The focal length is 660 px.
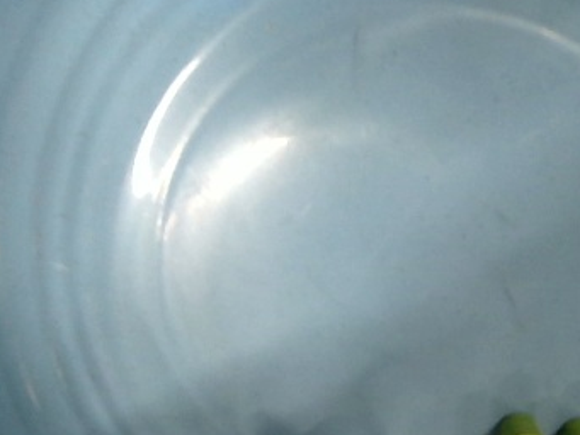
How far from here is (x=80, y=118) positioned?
0.459 ft

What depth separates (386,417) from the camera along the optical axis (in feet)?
0.48

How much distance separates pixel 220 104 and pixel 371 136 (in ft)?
0.10

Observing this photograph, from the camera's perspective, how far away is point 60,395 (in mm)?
149

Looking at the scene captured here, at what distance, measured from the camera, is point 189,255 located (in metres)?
0.15

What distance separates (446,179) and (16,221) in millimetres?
89

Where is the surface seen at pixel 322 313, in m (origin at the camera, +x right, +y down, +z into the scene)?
(0.007, 0.021, 0.145)

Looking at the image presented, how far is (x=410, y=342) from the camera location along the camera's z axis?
14.4 cm

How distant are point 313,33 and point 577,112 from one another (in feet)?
0.18

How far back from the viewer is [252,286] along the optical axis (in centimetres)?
14.6

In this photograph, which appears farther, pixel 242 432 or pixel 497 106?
pixel 242 432

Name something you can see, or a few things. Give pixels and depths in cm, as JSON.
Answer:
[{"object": "sky blue plate", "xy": [50, 186], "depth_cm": 14.2}]

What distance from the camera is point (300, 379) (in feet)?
0.49

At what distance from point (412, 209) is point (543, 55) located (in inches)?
1.55

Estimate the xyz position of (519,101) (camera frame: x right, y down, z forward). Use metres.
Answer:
(0.046, -0.023, 0.131)

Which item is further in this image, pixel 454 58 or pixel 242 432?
pixel 242 432

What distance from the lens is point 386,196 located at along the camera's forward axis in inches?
5.44
